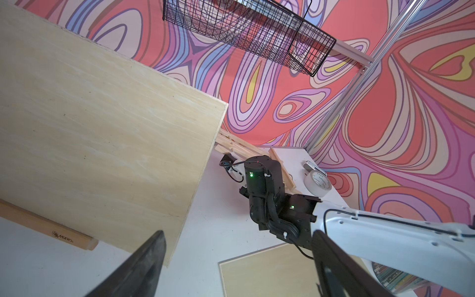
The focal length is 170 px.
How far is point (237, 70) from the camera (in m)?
0.565
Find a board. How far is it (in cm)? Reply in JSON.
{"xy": [107, 131], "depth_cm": 25.8}
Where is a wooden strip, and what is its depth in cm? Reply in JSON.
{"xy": [60, 229], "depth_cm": 28.7}
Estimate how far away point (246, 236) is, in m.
0.454
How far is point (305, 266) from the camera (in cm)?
44.5
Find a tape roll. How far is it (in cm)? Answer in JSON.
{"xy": [320, 181], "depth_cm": 71.7}
